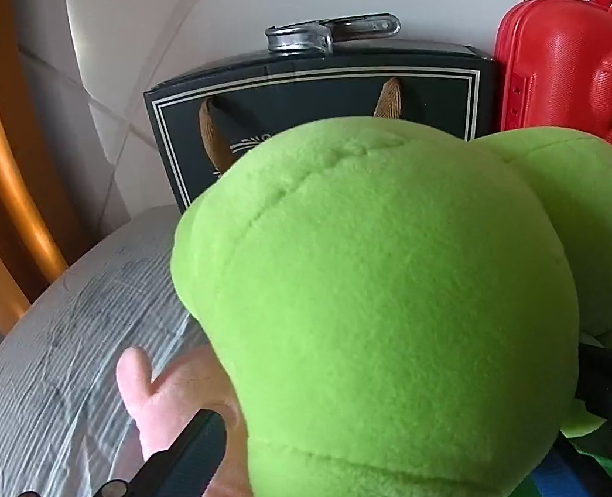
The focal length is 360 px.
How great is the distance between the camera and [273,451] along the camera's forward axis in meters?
0.066

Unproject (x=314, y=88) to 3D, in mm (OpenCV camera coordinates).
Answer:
(2, -119, 249)

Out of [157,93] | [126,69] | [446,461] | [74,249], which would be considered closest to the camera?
[446,461]

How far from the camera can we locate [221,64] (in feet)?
0.955

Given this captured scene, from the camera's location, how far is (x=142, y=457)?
0.204m

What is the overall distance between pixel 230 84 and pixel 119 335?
24.1cm

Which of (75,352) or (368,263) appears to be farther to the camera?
(75,352)

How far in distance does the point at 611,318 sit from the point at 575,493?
2.73 inches

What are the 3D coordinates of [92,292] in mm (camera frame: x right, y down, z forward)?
(-254, 40, 371)

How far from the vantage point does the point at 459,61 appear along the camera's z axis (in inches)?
8.38

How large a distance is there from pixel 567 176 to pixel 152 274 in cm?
37.9

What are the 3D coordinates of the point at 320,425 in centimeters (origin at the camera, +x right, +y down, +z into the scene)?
(0.2, 3.2, 6.1)

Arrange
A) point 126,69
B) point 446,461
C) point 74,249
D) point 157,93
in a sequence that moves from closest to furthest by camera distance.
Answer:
point 446,461, point 157,93, point 126,69, point 74,249

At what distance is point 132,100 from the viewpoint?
40.7cm

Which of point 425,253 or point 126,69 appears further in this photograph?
point 126,69

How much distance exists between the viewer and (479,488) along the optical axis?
5.1 centimetres

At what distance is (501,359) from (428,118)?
0.741ft

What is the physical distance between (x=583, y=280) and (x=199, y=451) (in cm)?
13.3

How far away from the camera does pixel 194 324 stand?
29.8 centimetres

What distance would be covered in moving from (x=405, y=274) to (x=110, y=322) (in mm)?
347

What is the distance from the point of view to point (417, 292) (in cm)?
6.1

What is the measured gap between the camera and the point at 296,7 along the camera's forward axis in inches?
12.15

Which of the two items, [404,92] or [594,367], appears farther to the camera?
[404,92]
